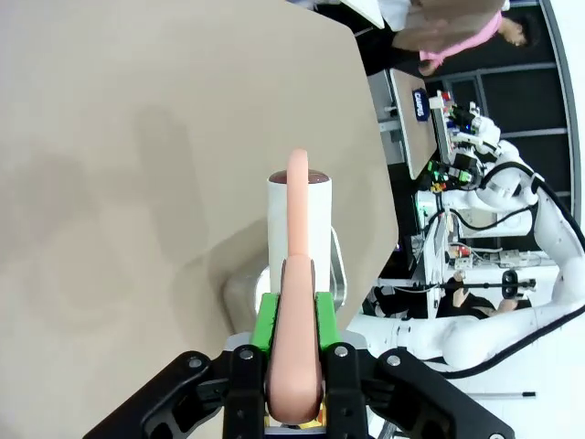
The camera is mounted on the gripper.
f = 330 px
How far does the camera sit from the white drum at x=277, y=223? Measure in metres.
The depth is 0.197 m.

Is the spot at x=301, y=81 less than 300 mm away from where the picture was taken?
No

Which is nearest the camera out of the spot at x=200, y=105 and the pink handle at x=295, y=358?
The pink handle at x=295, y=358 is the nearer one.

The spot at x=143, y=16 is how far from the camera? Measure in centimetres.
Somewhere near 25.7 cm.

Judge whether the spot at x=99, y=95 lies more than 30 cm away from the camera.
No

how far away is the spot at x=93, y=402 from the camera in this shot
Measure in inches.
Close to 7.9 in.

